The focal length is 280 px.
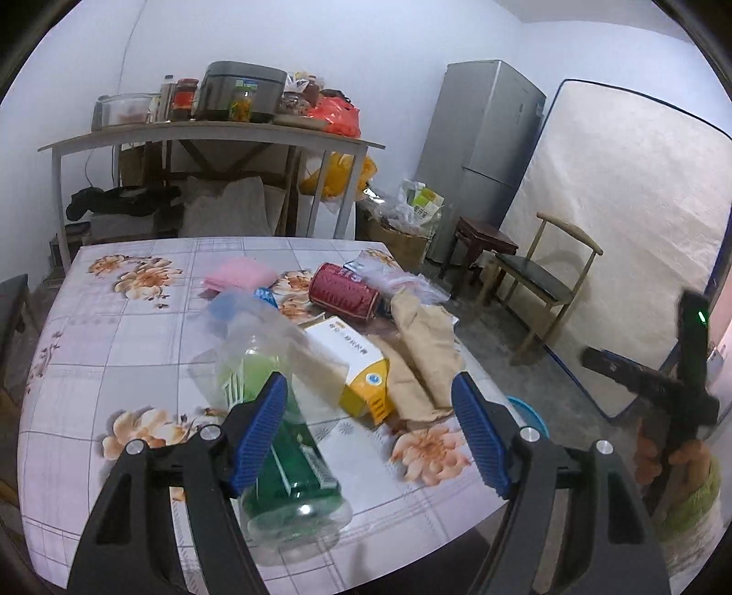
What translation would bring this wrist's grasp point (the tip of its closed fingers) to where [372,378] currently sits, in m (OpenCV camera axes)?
(0.006, 0.037, 0.152)

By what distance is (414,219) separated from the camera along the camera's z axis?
5.295 ft

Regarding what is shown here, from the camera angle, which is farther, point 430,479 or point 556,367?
point 556,367

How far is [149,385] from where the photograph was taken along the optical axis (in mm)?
225

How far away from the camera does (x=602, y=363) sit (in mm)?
168

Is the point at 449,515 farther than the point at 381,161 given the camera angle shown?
No

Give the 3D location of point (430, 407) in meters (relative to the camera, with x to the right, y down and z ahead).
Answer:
(0.070, 0.108, 0.289)

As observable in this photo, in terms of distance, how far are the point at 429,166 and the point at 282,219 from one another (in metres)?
1.283

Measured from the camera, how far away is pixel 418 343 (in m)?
0.319

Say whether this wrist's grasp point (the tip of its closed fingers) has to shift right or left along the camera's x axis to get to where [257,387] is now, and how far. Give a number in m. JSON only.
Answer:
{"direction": "left", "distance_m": 0.082}

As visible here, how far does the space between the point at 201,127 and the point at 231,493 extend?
0.843 metres

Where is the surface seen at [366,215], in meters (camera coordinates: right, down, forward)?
(-0.001, -0.590, 1.729)

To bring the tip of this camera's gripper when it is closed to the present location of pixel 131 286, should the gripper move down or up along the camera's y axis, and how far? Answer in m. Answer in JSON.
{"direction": "up", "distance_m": 0.070}

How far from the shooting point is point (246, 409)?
87mm

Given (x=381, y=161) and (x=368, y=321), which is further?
(x=381, y=161)

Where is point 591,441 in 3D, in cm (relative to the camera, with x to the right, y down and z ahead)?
(103.3, 61.2, 87.3)

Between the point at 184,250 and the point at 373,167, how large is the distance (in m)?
1.613

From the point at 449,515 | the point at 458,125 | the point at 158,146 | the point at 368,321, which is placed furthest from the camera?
the point at 458,125

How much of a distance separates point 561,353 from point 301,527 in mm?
1694

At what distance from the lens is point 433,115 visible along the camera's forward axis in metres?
1.879

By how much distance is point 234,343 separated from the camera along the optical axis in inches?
9.11

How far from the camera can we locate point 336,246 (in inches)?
25.03

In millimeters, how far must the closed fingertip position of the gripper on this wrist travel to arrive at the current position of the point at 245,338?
148

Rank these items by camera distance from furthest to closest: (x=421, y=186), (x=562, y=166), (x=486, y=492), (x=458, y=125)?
1. (x=421, y=186)
2. (x=458, y=125)
3. (x=562, y=166)
4. (x=486, y=492)

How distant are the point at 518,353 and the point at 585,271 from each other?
57.4 cm

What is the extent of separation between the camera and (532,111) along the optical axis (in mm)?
1419

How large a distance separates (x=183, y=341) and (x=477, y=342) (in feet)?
4.246
